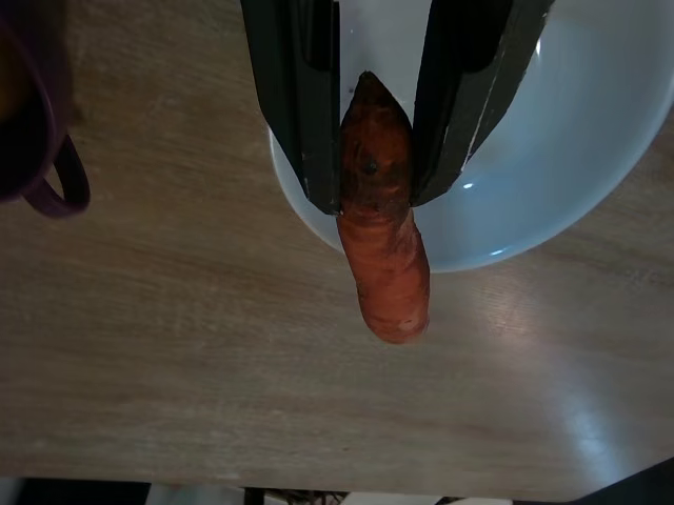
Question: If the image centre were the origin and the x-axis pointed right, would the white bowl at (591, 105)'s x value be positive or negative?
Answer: Positive.

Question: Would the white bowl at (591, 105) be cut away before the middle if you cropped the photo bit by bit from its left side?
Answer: No.

